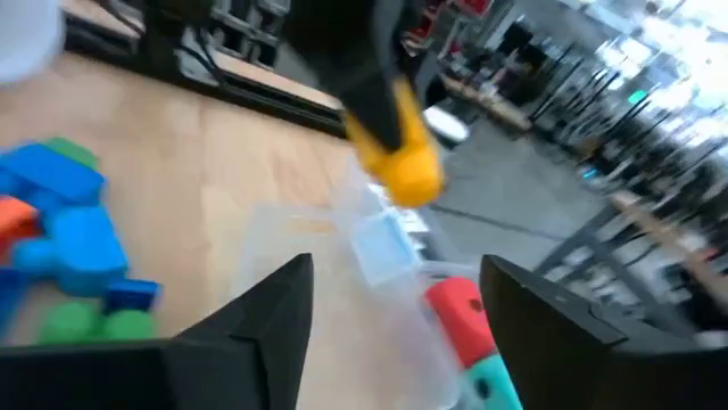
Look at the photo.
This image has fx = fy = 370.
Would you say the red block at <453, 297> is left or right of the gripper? right
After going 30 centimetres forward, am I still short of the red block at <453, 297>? No.
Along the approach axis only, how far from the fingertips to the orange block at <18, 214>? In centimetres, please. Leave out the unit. 13
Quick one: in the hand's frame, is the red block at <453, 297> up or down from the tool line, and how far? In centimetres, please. down: 16
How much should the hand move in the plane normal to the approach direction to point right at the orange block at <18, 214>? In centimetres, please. left: 25, down: 4
